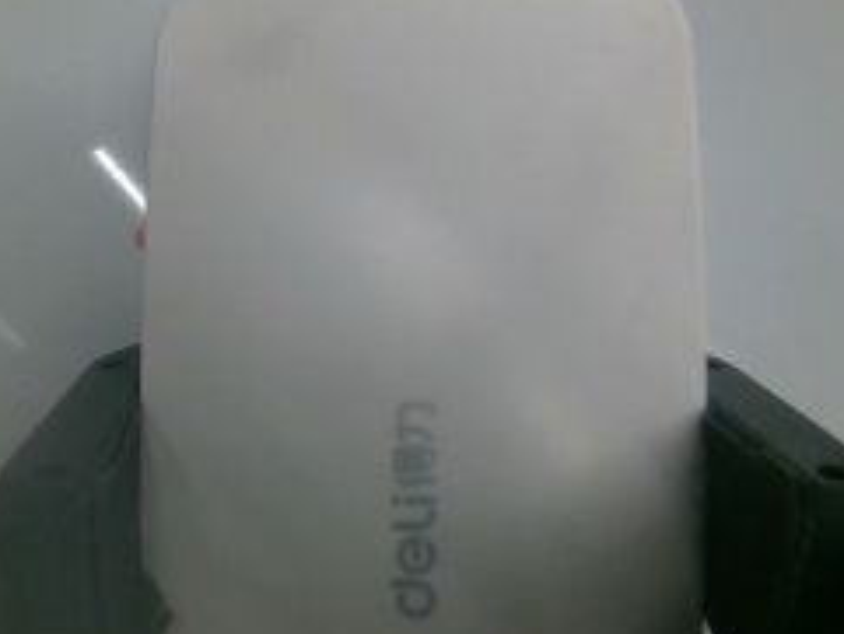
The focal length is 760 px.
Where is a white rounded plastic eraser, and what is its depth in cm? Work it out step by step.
Position in the image: (422, 338)
Endpoints: (145, 348), (701, 353)
Size in pixels = sqrt((701 - 145)**2 + (353 - 348)**2) = 556 px
True size ~ 5.6 cm
Depth = focal length * true size / size in pixels = 760 * 5.6 / 556 = 7.7 cm
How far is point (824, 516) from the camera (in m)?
0.064
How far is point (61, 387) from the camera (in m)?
0.109
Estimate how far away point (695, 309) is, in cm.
7.7
